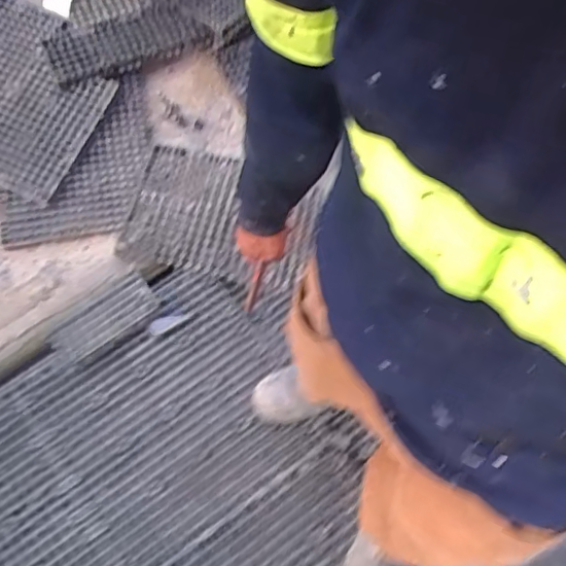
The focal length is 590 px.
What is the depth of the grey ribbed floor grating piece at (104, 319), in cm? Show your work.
Edge pixels: (61, 358), (151, 289)
Actual size ≈ 25.5 cm
Size in pixels = sqrt((151 - 61)^2 + (358 - 289)^2) = 113 px
Distance = focal length * actual size / size in pixels = 590 * 25.5 / 113 = 133.1 cm
